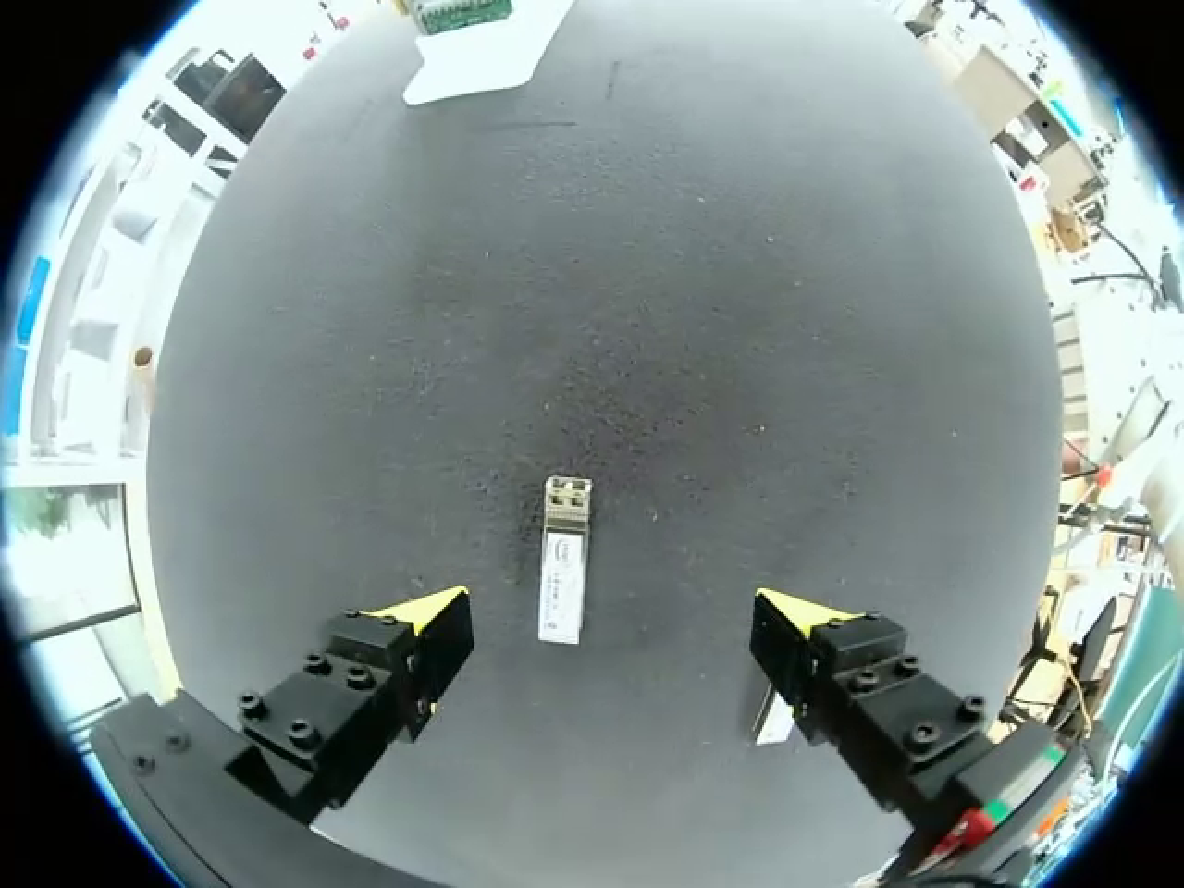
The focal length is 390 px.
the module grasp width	1.5 cm.
